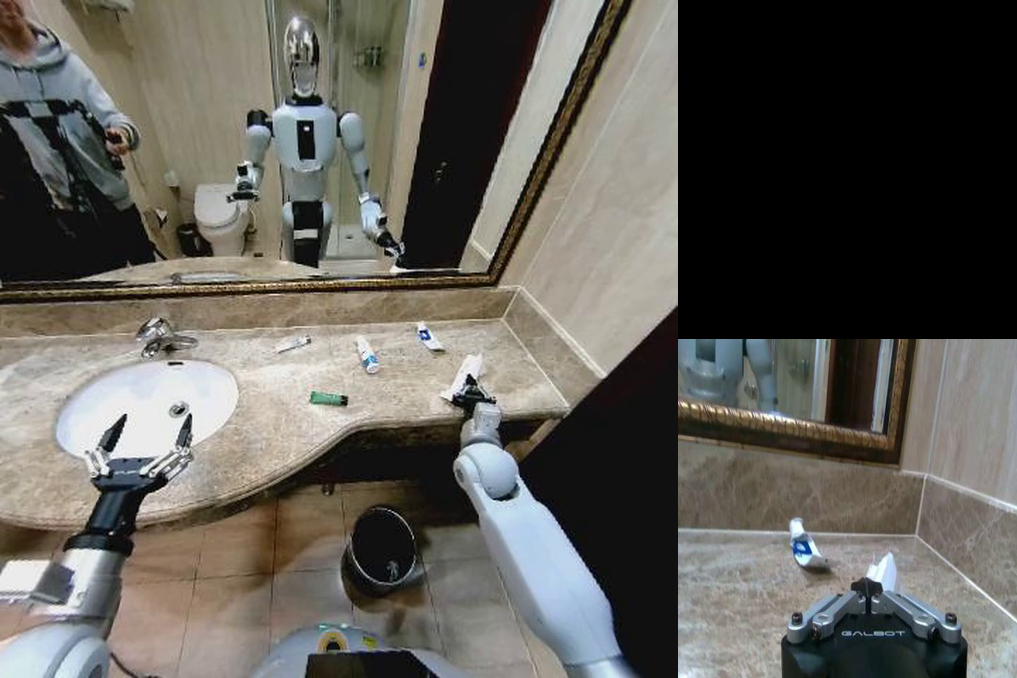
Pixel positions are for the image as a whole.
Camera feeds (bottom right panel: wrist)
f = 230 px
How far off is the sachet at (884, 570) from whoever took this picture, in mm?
294 mm
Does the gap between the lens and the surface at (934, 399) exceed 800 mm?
no
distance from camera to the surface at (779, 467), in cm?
46.8 cm
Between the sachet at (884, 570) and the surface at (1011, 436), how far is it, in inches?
11.4 in
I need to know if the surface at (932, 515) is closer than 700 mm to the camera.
yes
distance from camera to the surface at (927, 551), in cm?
52.4 cm
